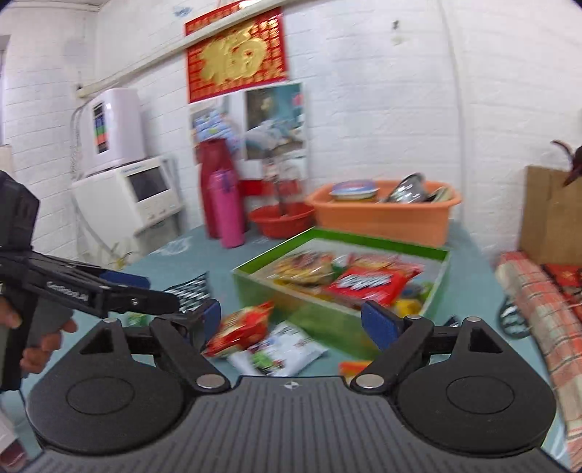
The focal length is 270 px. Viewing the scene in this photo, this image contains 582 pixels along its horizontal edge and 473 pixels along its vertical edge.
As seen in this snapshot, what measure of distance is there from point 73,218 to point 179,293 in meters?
0.874

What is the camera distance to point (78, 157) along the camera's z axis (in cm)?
84.3

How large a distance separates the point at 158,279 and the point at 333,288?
0.420 meters

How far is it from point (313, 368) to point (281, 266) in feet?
0.570

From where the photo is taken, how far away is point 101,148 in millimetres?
728

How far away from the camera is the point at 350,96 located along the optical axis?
649 mm

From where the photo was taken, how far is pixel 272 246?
0.660 metres

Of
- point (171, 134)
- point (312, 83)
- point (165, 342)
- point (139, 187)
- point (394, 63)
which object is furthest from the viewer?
point (171, 134)

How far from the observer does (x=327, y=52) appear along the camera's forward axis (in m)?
0.616

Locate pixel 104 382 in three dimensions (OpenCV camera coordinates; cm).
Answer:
(-4.5, 3.5, 4.6)

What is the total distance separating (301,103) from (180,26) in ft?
1.902

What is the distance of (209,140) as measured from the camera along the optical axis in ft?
2.290

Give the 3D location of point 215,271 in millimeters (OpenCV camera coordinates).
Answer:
(-166, 74, 561)

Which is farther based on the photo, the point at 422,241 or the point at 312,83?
the point at 312,83

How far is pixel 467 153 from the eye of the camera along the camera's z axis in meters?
0.592

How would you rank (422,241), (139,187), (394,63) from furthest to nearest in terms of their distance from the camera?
(139,187) → (394,63) → (422,241)

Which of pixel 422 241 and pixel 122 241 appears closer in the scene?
pixel 422 241

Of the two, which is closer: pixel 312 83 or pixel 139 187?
pixel 312 83

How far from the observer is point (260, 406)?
4.8cm

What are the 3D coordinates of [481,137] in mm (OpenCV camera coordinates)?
(507, -265, 563)

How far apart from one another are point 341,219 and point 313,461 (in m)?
0.502

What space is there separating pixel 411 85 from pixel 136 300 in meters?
0.740

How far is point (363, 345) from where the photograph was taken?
0.900 ft
